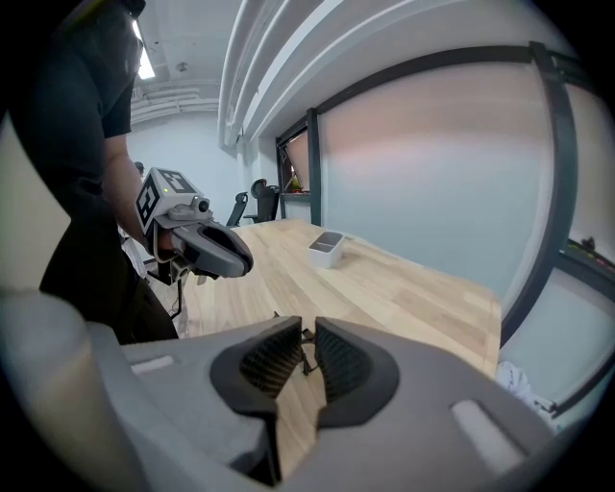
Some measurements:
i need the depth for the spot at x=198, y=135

Roughly 73.7 inches.

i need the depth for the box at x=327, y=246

Roughly 20.3 inches.

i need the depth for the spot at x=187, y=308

Roughly 11.9 inches.

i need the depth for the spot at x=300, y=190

Roughly 77.4 inches.

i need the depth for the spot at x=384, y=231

Roughly 38.3 inches.

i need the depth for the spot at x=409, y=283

Roughly 14.6 inches.

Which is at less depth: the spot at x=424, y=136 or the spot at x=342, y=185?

The spot at x=424, y=136.

